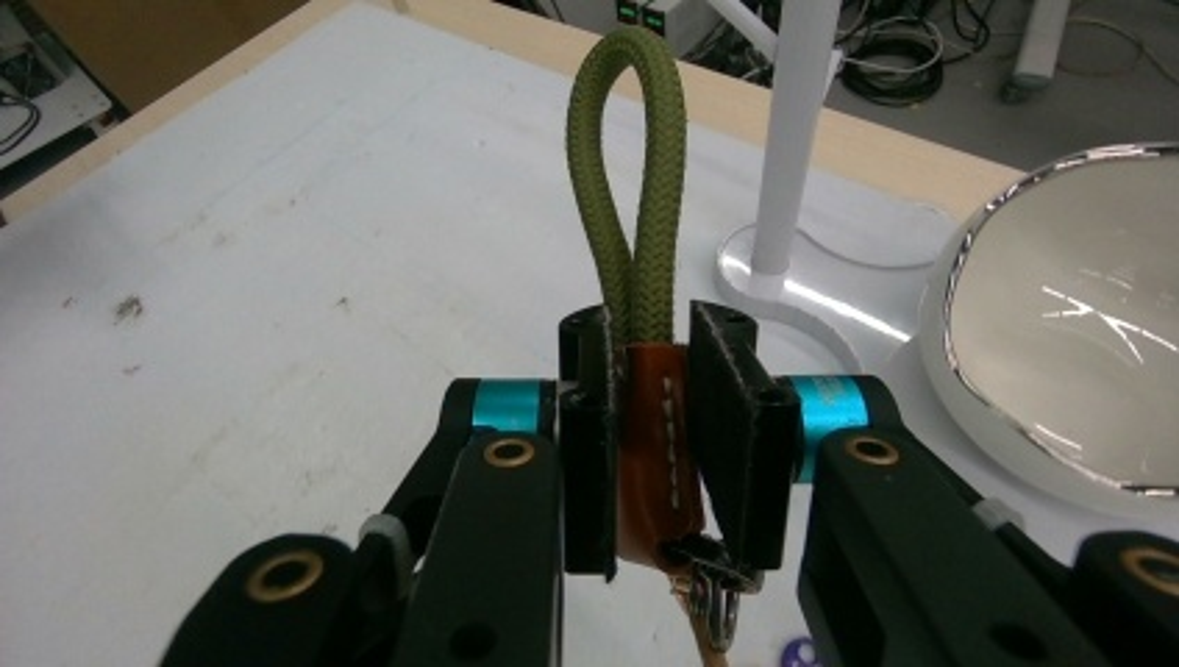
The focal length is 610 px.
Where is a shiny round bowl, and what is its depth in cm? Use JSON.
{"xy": [1049, 304], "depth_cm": 26.6}
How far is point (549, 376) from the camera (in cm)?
32.8
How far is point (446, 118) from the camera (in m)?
0.47
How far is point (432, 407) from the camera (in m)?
0.33
